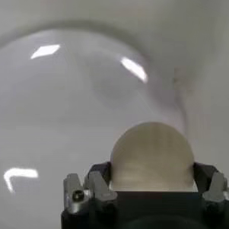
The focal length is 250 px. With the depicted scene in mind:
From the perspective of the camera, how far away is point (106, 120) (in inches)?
14.22

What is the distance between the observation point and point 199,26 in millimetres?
373

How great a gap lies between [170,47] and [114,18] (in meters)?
0.093

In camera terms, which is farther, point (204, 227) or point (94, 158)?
point (94, 158)

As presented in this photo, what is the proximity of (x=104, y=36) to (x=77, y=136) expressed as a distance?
0.479 ft

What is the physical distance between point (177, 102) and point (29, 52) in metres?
0.216

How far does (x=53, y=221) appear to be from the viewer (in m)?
0.354

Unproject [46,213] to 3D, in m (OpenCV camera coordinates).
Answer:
(-0.092, 0.135, 0.354)

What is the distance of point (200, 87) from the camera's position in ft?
1.231

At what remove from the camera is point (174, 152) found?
0.222 meters

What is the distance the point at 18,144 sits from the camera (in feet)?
1.141

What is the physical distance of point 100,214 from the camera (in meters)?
0.145

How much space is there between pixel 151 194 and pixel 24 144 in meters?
0.236

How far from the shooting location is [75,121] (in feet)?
1.169

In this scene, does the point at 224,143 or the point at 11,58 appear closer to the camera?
the point at 11,58

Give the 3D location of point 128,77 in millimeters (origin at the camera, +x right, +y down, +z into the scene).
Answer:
(22, -54, 359)

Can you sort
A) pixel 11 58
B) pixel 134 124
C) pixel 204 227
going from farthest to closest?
pixel 134 124
pixel 11 58
pixel 204 227

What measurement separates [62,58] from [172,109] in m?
0.173

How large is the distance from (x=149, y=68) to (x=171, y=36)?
6.4 centimetres

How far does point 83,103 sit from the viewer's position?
35.7 cm

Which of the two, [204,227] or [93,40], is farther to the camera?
[93,40]

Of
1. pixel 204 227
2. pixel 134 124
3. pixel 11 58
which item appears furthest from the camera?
pixel 134 124

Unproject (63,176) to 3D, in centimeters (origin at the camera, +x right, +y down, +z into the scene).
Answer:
(-6.9, 8.5, 35.6)
